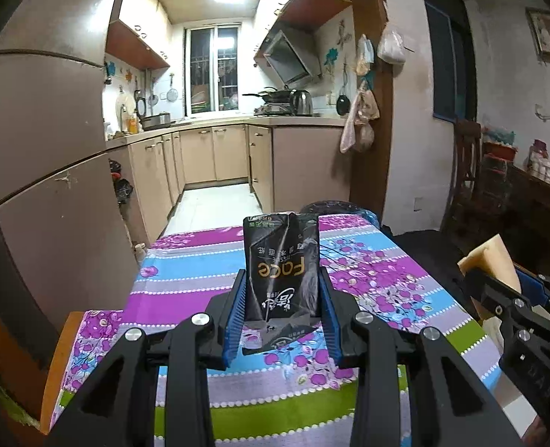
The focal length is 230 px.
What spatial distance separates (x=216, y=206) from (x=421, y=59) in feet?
6.86

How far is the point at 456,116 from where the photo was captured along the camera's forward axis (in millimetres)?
1121

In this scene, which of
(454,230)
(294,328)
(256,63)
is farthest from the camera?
(256,63)

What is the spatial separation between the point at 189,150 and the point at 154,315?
8.365 feet

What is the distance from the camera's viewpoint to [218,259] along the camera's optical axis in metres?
0.46

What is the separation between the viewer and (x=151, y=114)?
242.9 centimetres

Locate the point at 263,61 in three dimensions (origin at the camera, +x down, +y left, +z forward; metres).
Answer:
(-2.184, 0.182, 2.523)

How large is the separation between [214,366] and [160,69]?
132.11 inches

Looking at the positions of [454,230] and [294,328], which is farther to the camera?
[454,230]

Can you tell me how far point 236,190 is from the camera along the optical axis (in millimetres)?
2575

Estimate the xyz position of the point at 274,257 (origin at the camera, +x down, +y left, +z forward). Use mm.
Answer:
(16, 0, 110)

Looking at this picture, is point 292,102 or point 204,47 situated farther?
point 204,47

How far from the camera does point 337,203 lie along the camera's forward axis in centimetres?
132.1

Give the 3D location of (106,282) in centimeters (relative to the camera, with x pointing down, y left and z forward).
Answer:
(21.4, 60.8, 63.2)

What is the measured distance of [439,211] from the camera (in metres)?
1.35

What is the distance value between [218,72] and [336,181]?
2.48 metres

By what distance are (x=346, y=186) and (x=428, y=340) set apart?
57.07 inches

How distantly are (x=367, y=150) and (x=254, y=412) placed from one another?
129.0 centimetres

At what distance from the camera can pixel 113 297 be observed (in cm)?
66.4

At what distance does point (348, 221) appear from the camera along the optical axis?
0.61 meters

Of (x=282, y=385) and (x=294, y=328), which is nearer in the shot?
(x=294, y=328)

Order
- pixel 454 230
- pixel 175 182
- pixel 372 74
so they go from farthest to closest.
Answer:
pixel 175 182
pixel 454 230
pixel 372 74

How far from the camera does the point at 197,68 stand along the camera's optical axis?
8.102 feet
